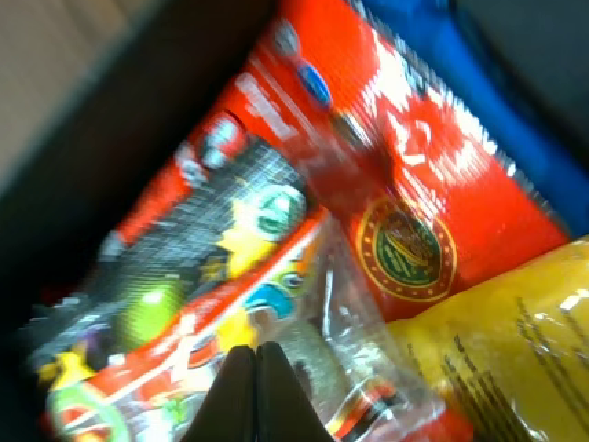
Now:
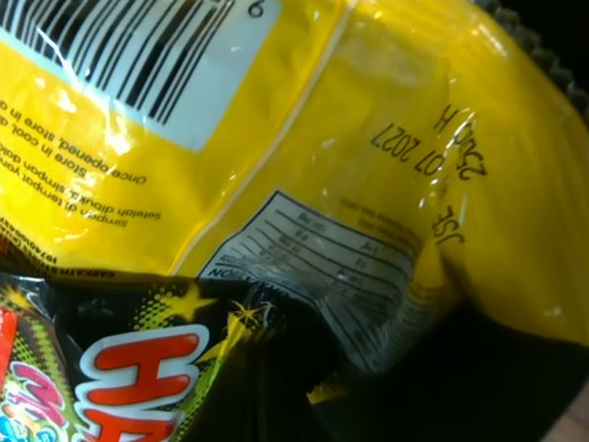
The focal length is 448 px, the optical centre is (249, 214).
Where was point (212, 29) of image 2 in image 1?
out of view
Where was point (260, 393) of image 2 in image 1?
on the gripper
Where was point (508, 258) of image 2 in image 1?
out of view
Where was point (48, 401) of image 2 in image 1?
out of view
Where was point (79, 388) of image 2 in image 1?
out of view
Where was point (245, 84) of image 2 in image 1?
out of view
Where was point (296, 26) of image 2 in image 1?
out of view
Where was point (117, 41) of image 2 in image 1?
out of view
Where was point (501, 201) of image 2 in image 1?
out of view
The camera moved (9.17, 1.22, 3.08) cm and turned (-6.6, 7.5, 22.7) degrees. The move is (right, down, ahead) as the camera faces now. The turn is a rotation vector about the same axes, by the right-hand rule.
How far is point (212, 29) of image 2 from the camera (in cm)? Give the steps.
Match in image 1: out of view, so can't triangulate
Depth by eye ≈ 5.6 cm
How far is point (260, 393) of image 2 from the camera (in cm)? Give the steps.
Match in image 1: it moves with the camera, so can't triangulate
Depth by eye ≈ 7.2 cm
